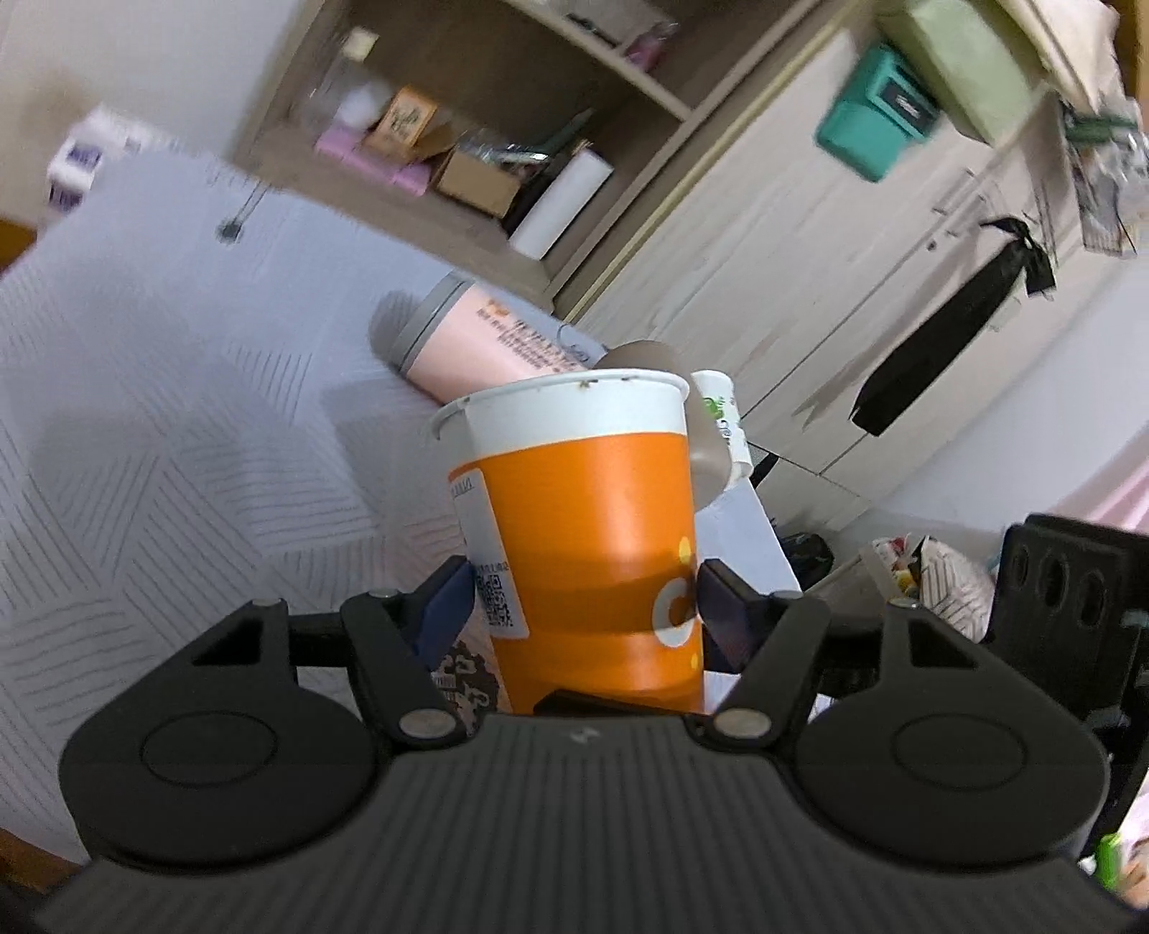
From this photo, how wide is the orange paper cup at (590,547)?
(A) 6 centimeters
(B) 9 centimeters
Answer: A
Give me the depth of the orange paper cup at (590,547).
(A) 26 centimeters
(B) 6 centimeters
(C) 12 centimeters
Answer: C
